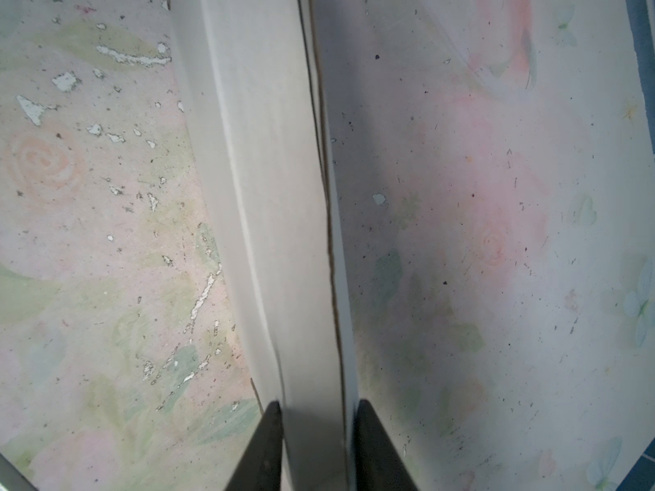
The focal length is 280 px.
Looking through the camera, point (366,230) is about 0.24 meters away.
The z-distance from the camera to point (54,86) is 0.16 meters.
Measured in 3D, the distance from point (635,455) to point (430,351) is 0.46 meters.
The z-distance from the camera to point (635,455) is 0.44 meters.
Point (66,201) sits 0.16 meters from the camera.
